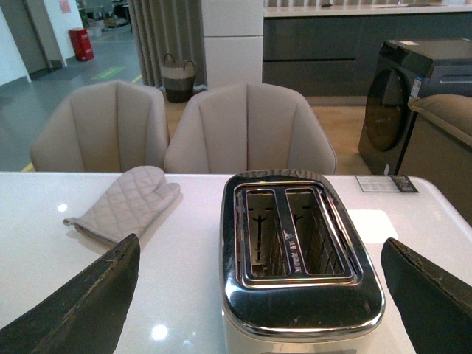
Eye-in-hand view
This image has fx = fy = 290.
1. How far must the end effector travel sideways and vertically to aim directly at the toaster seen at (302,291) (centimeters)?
right 5.2 centimeters, down 14.9 centimeters
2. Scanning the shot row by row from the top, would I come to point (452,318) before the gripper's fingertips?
no
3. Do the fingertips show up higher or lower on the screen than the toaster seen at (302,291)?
higher
